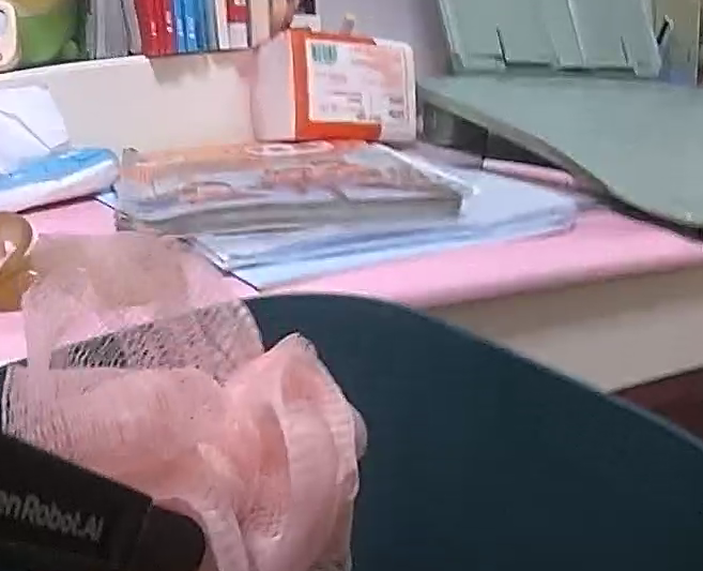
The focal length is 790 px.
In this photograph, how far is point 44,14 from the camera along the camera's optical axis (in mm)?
629

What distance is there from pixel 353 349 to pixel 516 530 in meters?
0.100

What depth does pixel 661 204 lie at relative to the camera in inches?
18.27

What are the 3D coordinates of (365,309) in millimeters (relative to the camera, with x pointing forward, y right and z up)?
(330, 6, -10)

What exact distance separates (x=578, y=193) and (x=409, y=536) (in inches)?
11.10

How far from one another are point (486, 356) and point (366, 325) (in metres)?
0.056

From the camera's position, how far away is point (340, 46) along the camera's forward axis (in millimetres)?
649

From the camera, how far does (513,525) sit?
0.966 feet

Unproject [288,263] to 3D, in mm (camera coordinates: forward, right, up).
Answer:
(375, -29, 11)

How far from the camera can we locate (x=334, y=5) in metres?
0.905

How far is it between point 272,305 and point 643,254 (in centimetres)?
22.7

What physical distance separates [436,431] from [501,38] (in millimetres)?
619

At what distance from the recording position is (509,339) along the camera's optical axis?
16.40 inches

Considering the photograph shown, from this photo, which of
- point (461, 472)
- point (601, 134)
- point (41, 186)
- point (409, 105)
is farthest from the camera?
point (409, 105)

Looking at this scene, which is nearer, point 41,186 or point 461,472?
point 461,472

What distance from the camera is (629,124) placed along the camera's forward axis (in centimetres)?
65.5

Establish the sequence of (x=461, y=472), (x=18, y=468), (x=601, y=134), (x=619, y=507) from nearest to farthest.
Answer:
(x=18, y=468)
(x=619, y=507)
(x=461, y=472)
(x=601, y=134)

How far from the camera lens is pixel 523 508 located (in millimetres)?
290

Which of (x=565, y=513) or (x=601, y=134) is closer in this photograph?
(x=565, y=513)

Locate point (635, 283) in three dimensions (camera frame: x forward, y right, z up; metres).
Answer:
(0.446, 0.165, 0.005)

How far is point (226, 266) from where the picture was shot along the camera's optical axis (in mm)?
365

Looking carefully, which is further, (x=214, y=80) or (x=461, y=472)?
(x=214, y=80)

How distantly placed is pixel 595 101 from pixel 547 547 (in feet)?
1.807
